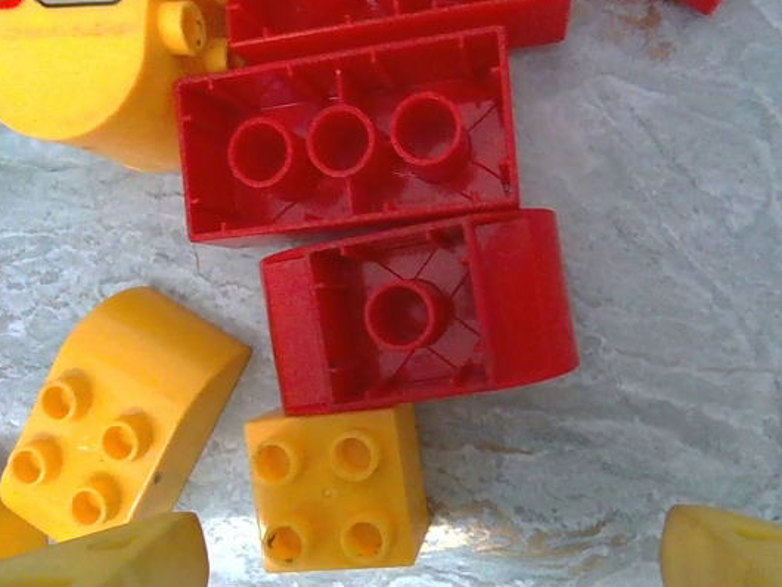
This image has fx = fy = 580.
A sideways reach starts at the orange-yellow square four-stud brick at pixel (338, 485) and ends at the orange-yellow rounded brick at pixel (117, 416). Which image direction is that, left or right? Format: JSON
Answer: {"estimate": "left"}
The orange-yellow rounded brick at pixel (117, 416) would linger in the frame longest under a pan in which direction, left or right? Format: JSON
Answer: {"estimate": "left"}
